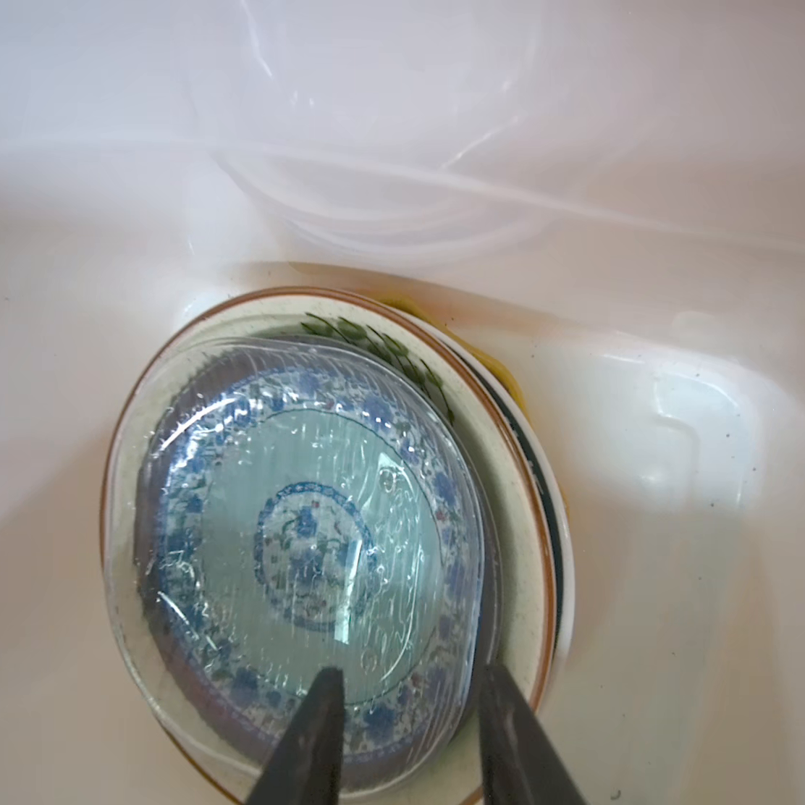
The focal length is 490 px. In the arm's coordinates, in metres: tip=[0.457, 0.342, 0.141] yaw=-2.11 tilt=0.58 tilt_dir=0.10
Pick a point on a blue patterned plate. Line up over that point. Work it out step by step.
Blue patterned plate: pixel (312, 508)
Where the gripper would land: (467, 609)
Error right in the image ~ -0.053 m
Error up in the image ~ 0.023 m
Image right, in the arm's axes = (cos(yaw), sin(yaw)) = (cos(-2.11), sin(-2.11)) = (-0.513, -0.858)
Image up, in the arm's axes = (-sin(yaw), cos(yaw)) = (0.858, -0.513)
Move = error right * image right + error up * image up = -0.053 * (-0.513, -0.858) + 0.023 * (0.858, -0.513) = (0.047, 0.034) m
Goal = tip + move = (0.457, 0.342) + (0.047, 0.034) = (0.504, 0.376) m
Length of the move = sqrt(0.047**2 + 0.034**2) = 0.058 m
Lined up before moving (within 0.02 m)? 0.058 >= 0.02, so no
